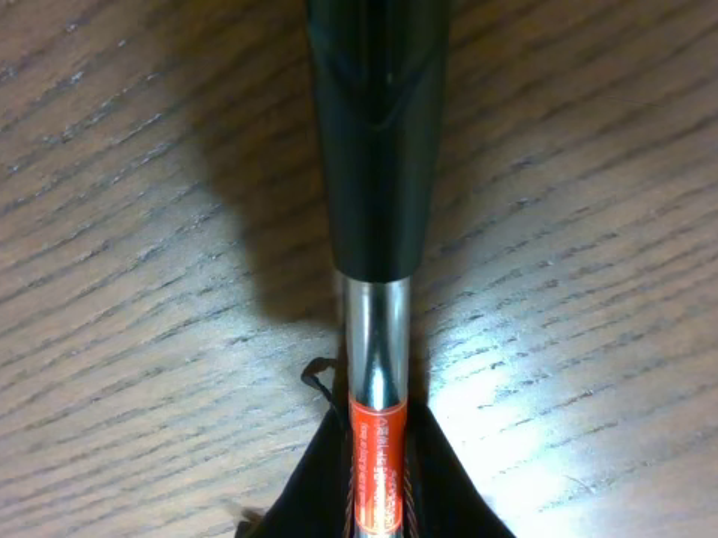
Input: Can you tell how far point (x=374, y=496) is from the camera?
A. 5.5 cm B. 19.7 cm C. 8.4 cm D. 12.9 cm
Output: C.
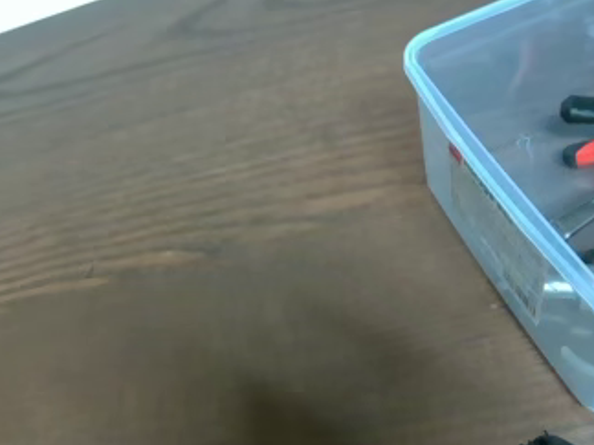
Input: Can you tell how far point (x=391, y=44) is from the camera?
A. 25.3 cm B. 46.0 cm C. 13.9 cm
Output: B.
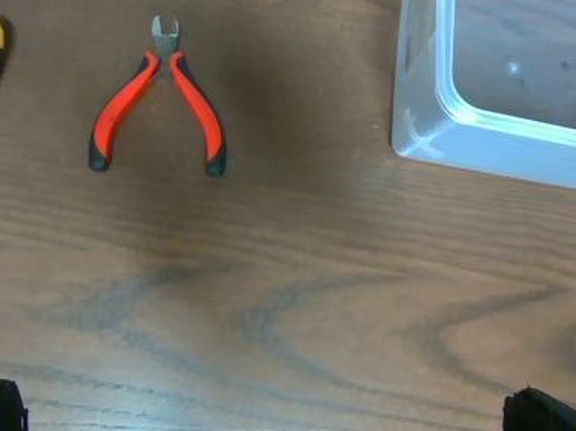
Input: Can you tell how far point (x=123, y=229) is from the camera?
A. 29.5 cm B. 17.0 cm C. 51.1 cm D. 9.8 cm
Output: A.
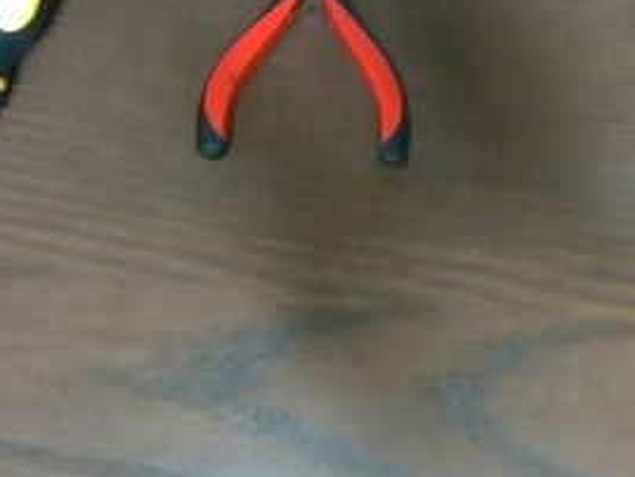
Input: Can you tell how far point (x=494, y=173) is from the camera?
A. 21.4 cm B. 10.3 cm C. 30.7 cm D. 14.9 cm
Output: C.
